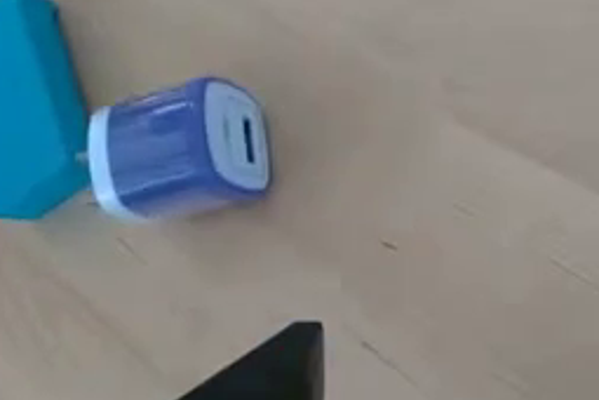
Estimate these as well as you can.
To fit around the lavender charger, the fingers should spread 3 cm.
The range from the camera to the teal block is 22 cm.
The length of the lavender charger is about 4 cm.
